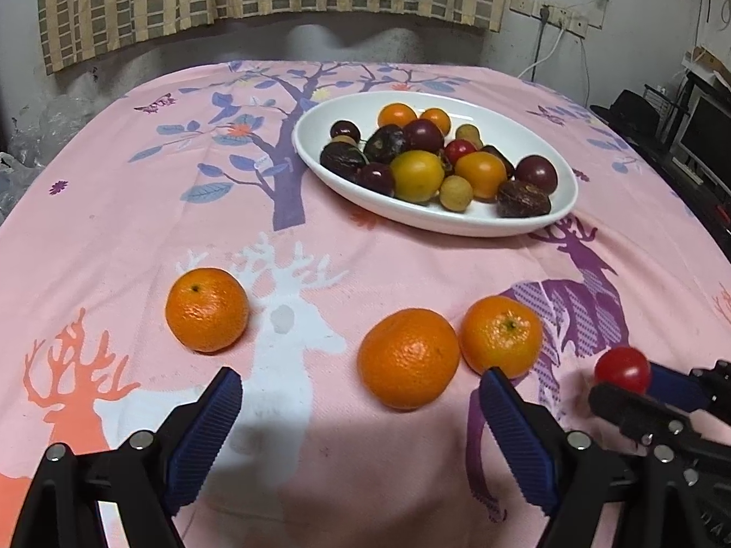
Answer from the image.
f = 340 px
If the camera had to dodge the white plate at pixel 507,134, which way should it dodge, right or left? Answer in JSON. Answer: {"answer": "left"}
If the orange at pixel 410,353 is tapped gently on its left side as the camera sees it, so it shifts a bit, are the red tomato at pixel 622,366 and the orange at pixel 410,353 closer together or further apart afterwards? Answer in JSON. Answer: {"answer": "closer together"}
If the dark cherry at pixel 534,169 were nudged slightly to the right in the image, would the gap between it and the orange at pixel 410,353 in the photo shrink? Answer in JSON. Answer: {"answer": "no"}
With x growing to the right, is centre_x minus the white plate at pixel 507,134's x less than zero? Answer in JSON. Answer: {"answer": "yes"}
